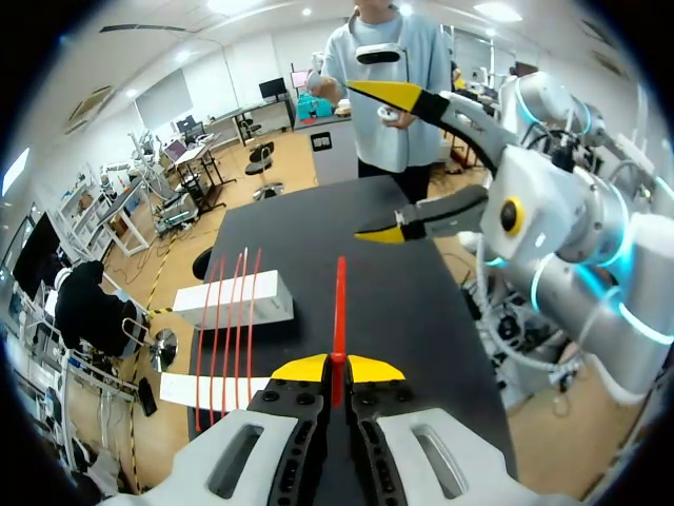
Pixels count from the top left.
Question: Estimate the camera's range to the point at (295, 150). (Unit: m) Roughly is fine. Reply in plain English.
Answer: The point at (295, 150) appears at a camera distance of 3.27 m.

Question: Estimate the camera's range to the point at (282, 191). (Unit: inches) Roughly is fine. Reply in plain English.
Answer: From where the picture was taken, the point at (282, 191) is about 96 in away.

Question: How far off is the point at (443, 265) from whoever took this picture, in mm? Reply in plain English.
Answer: The distance from the camera to the point at (443, 265) is 534 mm.

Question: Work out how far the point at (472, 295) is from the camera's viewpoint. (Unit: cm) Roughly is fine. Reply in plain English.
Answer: The camera is separated from the point at (472, 295) by 113 cm.

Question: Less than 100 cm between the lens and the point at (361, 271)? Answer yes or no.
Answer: yes

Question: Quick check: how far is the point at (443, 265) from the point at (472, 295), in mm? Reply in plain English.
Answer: From the point at (443, 265) to the point at (472, 295) it is 796 mm.

